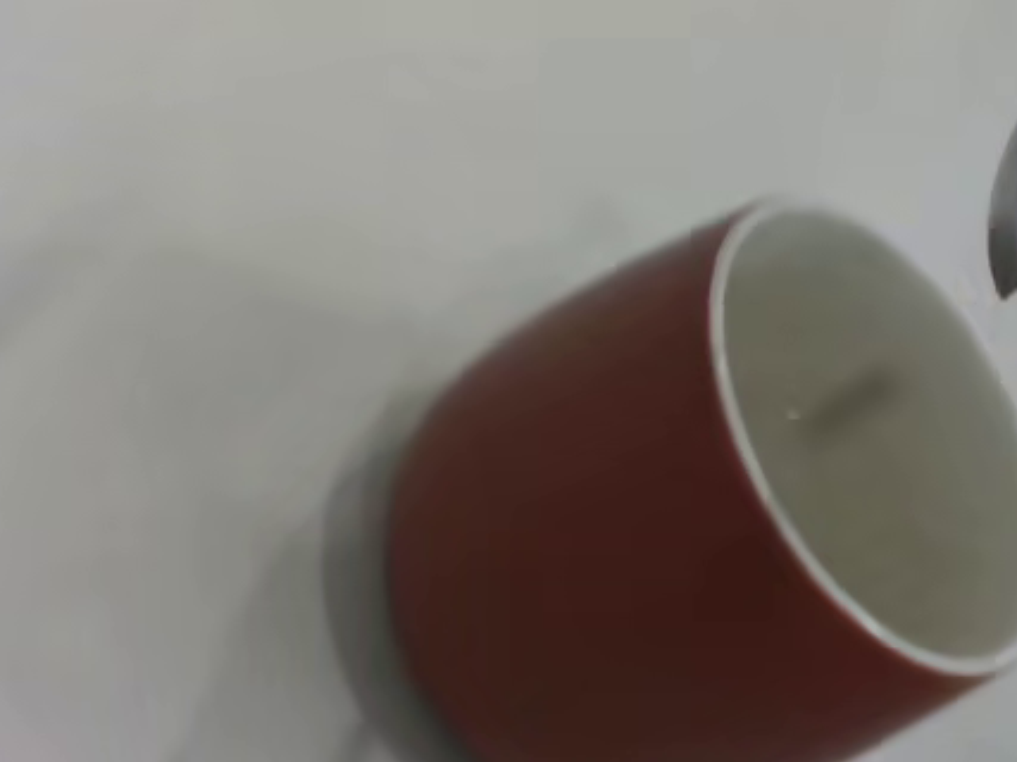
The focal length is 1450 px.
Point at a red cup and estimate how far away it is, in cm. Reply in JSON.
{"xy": [720, 529], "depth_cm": 20.0}
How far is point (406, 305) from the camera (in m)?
0.286
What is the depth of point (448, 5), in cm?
32.9
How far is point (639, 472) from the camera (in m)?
0.206
